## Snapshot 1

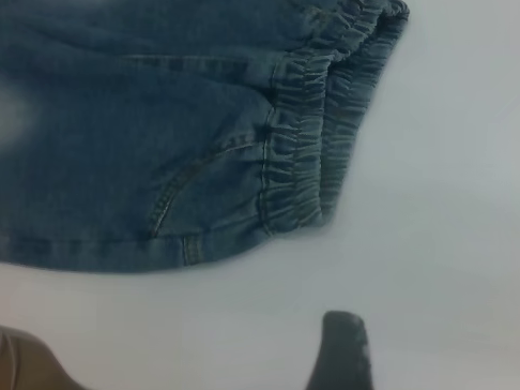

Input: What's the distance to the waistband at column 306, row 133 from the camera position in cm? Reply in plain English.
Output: That's 50.3 centimetres.
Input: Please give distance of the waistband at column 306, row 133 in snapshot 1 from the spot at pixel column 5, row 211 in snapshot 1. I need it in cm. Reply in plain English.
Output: Straight line: 24.0 centimetres.
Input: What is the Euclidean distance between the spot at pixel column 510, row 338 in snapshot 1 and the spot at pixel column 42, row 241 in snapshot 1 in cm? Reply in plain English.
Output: Roughly 33.7 centimetres in a straight line.
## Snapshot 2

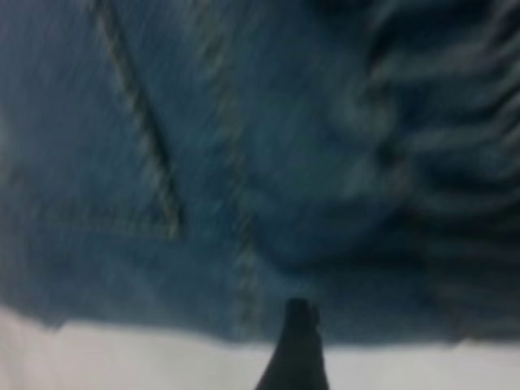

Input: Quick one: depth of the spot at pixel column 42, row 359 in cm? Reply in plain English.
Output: Depth: 44.8 centimetres.
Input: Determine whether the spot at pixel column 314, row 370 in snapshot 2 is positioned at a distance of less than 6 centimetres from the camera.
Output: No
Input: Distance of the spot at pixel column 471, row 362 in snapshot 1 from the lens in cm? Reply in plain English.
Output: 41.2 centimetres from the camera.
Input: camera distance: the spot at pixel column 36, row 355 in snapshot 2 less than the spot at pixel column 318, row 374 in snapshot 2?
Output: No
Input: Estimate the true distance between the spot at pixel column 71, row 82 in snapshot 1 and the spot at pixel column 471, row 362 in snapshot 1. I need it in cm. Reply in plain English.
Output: It comes to 39.2 centimetres.
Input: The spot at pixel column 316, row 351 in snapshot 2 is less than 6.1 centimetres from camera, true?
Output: No
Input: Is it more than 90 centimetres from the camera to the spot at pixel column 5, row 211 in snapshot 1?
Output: No
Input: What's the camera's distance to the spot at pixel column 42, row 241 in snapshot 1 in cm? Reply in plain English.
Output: Roughly 49.6 centimetres from the viewpoint.
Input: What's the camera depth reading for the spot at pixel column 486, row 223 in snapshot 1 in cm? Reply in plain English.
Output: I'd say 45.5 centimetres.
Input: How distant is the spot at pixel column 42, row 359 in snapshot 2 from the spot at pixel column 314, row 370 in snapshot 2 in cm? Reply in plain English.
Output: roughly 42.5 centimetres
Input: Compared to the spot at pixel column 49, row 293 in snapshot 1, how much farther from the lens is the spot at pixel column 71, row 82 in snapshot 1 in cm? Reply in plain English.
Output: 9.2 centimetres more distance.
